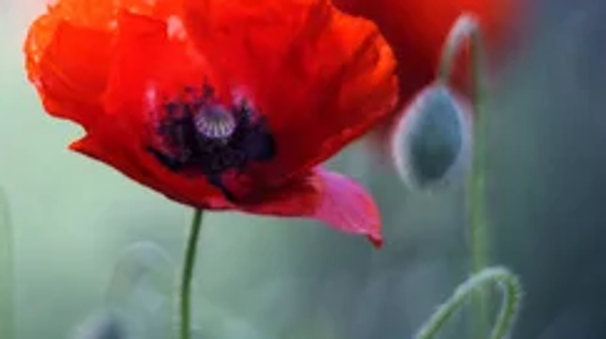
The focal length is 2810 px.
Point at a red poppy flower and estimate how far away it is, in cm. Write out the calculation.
Pixel: (215, 83)
Endpoints: (43, 16), (360, 135)
Span in the image = sqrt((360 - 43)^2 + (135 - 16)^2) = 339 px
Real span ≈ 5.9 cm
Depth = focal length * real span / span in the image = 2810 * 5.9 / 339 = 48.9 cm
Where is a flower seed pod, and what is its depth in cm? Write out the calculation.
Pixel: (432, 140)
Endpoints: (420, 190), (445, 85)
Span in the image = sqrt((445 - 420)^2 + (190 - 85)^2) = 108 px
Real span ≈ 2.1 cm
Depth = focal length * real span / span in the image = 2810 * 2.1 / 108 = 54.6 cm
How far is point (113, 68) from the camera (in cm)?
48.2
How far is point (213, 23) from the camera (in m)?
0.50
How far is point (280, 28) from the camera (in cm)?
49.1
